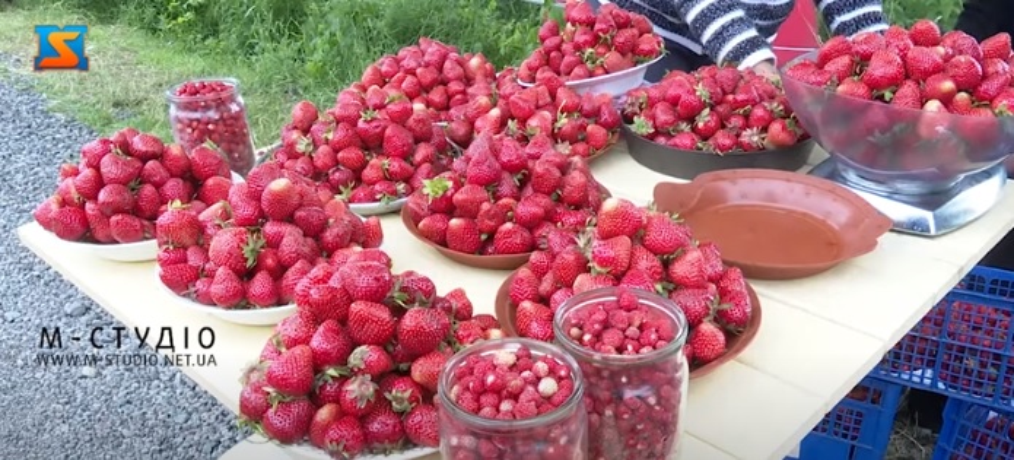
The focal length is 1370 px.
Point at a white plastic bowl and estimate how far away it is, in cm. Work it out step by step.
Pixel: (610, 81)
Edges: (521, 85), (661, 59)
Span in the image = sqrt((661 - 521)^2 + (85 - 59)^2) = 142 px
True span: about 18.8 cm
Depth = focal length * true span / span in the image = 1370 * 18.8 / 142 = 181.4 cm
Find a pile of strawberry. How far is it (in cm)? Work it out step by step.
Pixel: (635, 266)
Edges: (518, 269), (746, 289)
Span in the image = sqrt((746 - 518)^2 + (289 - 269)^2) = 229 px
True span: about 21.9 cm
Depth = focal length * true span / span in the image = 1370 * 21.9 / 229 = 131.0 cm
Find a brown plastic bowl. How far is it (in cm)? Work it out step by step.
Pixel: (696, 371)
Edges: (495, 310), (752, 339)
Span in the image = sqrt((752 - 495)^2 + (339 - 310)^2) = 259 px
True span: about 25.1 cm
Depth = focal length * true span / span in the image = 1370 * 25.1 / 259 = 132.8 cm
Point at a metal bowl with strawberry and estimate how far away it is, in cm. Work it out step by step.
Pixel: (712, 123)
Edges: (623, 119), (807, 133)
Span in the image = sqrt((807 - 623)^2 + (133 - 119)^2) = 185 px
True span: about 22.4 cm
Depth = focal length * true span / span in the image = 1370 * 22.4 / 185 = 165.9 cm
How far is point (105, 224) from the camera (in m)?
1.48
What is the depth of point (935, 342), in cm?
162.9
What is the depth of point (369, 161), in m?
1.58
